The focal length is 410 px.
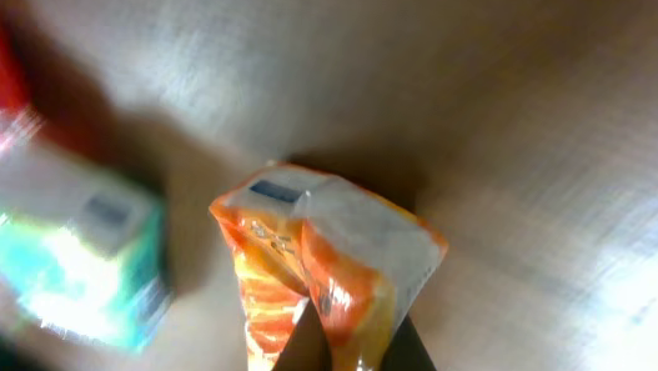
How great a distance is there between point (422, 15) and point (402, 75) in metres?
0.012

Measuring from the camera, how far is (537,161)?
2.96 inches

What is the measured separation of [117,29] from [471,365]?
0.135 metres

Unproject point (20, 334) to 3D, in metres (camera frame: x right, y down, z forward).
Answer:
(-0.252, 0.121, 0.350)

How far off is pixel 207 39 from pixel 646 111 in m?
0.092

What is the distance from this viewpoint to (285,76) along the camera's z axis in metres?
0.094

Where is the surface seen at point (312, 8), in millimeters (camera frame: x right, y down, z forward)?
(-3, -36, 82)

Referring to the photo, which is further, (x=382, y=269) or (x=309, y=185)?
(x=309, y=185)

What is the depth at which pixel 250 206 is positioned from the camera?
9.1 cm

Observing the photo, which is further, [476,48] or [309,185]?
[309,185]

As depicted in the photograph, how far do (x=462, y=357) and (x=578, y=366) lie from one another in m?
0.029

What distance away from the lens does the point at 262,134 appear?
0.106m

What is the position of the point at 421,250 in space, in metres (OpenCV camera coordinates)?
(0.018, 0.012, 0.078)

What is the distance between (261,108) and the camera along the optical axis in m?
0.102

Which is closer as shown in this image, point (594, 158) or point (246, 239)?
point (594, 158)

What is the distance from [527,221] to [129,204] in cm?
11.3

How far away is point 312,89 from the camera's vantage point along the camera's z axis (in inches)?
3.62

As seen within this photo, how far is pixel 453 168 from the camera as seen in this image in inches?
3.32

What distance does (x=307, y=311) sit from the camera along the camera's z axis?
84 millimetres

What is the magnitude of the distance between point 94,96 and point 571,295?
14.7 centimetres

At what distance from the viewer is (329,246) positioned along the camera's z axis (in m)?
0.077
